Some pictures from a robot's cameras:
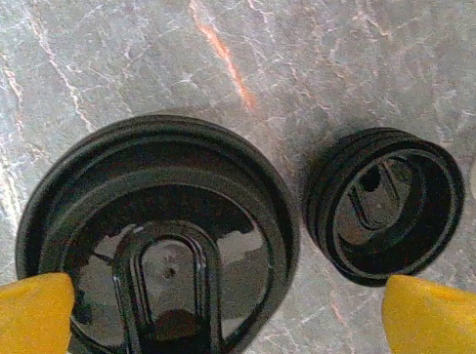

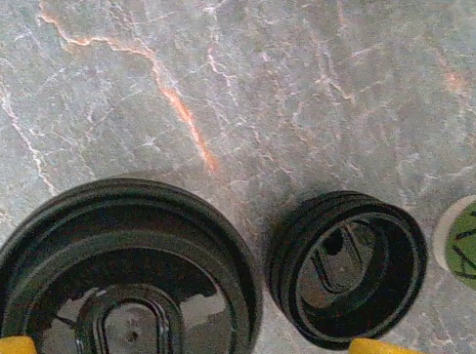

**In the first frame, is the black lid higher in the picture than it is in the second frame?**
yes

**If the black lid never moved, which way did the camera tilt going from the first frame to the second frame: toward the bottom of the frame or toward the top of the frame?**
toward the top of the frame

